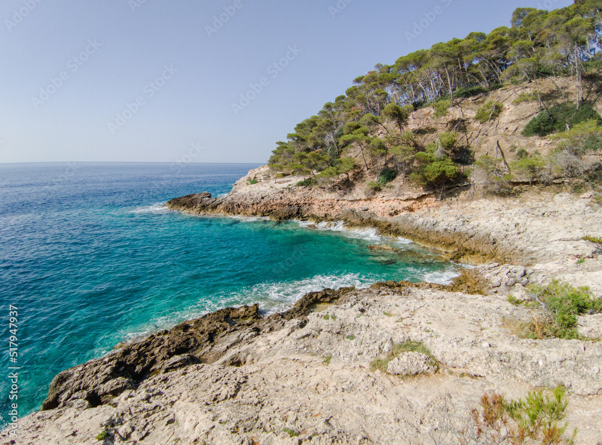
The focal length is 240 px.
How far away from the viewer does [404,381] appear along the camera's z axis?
303 inches

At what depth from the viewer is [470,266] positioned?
1798cm

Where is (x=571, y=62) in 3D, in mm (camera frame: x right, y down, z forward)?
(33039, -19515, 29031)

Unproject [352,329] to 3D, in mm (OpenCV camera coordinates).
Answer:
(2292, 4784, 10586)

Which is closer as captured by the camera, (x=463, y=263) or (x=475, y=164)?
(x=463, y=263)

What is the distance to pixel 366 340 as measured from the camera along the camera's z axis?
31.9 ft

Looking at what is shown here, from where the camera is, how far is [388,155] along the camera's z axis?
3412 centimetres

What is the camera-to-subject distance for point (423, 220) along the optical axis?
80.2ft

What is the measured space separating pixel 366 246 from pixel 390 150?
14063 mm

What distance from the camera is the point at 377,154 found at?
34.1 m

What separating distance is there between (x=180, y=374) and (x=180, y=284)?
8850mm

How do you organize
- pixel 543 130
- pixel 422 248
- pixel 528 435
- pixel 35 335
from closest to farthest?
pixel 528 435, pixel 35 335, pixel 422 248, pixel 543 130

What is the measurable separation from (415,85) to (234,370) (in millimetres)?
50378

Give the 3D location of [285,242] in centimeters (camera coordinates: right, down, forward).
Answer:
(-162, 206, 2505)

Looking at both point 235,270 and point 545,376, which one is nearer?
point 545,376

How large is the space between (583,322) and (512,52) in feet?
125

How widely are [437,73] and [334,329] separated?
4839 centimetres

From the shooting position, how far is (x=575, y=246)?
15.0 m

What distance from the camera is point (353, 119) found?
4447 centimetres

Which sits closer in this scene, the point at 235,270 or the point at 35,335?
the point at 35,335

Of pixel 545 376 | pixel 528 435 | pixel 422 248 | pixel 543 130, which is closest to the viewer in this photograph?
pixel 528 435

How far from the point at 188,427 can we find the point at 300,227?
79.8ft

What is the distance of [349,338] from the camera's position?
33.0 feet
